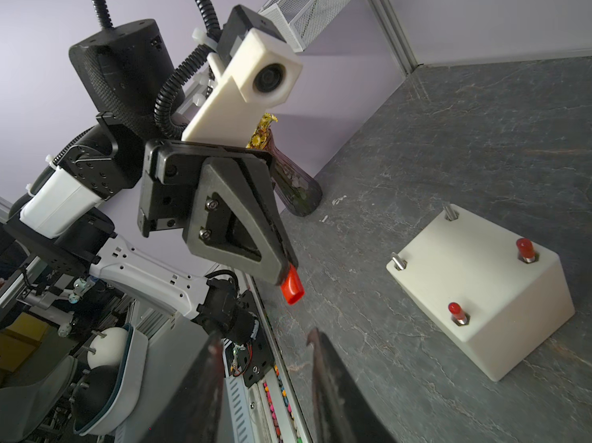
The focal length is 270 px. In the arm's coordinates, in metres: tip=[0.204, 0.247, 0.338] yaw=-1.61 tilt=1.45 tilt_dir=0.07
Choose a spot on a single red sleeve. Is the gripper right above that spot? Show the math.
Single red sleeve: pixel (292, 291)
Going straight down, the gripper lands: below the image
Error right in the image ≈ -0.002 m
Error up in the image ≈ 0.037 m
Image right, in the arm's axes = (cos(yaw), sin(yaw)) = (cos(-1.61), sin(-1.61)) = (-0.039, -0.999)
Image up, in the arm's axes = (-sin(yaw), cos(yaw)) = (0.999, -0.039)
Move = error right × image right + error up × image up = -0.002 × (-0.039, -0.999) + 0.037 × (0.999, -0.039) = (0.037, 0.001) m
Target = tip + move = (0.204, 0.247) + (0.037, 0.001) = (0.241, 0.248) m
Distance to move = √(0.037² + 0.001²) = 0.037 m
Lined up (within 0.02 m)? 0.037 ≥ 0.02, so no
